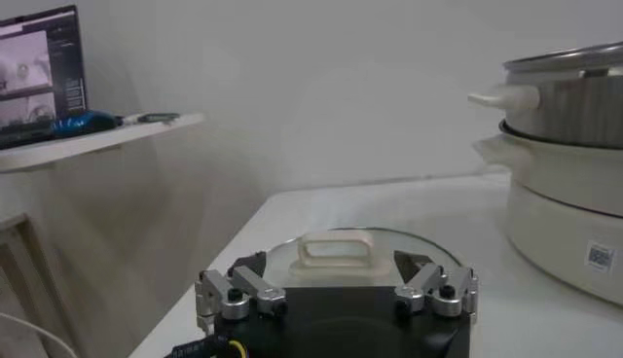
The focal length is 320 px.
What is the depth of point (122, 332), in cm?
101.5
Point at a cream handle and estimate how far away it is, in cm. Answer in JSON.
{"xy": [516, 98], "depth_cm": 29.9}
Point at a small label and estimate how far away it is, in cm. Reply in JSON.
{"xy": [600, 254], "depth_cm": 27.0}
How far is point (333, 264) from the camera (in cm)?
35.6
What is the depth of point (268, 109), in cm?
70.4
